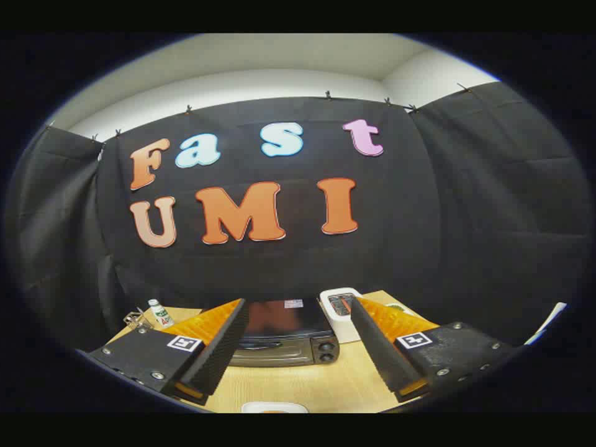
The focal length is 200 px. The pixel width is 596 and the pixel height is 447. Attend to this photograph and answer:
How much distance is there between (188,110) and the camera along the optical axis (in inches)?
32.94

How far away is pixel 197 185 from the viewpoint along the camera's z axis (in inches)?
33.11

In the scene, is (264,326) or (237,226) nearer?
(264,326)

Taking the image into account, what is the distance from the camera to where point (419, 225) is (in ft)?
2.908

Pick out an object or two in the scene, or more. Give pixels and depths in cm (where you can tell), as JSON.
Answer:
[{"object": "small white bottle", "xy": [159, 314], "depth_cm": 51.9}, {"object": "wooden table", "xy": [300, 385]}, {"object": "white toaster-like appliance", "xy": [341, 310], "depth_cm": 50.9}, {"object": "dark toaster oven", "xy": [284, 335], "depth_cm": 37.6}]

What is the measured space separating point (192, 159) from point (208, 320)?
95.4 centimetres

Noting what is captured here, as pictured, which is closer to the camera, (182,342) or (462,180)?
(182,342)

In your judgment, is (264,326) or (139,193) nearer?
(264,326)

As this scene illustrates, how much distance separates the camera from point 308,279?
0.863 metres

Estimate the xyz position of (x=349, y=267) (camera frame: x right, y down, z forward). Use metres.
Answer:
(0.230, 0.223, 0.870)

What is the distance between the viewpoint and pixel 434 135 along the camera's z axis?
852mm

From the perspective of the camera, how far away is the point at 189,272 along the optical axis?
2.772 ft

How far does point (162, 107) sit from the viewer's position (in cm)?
87.5

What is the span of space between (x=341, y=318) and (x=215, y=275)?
2.051 feet

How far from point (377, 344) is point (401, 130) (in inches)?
45.82

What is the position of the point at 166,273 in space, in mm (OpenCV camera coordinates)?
(-665, 281, 842)

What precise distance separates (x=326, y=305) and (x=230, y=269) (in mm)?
494

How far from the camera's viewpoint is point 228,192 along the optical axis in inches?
33.34
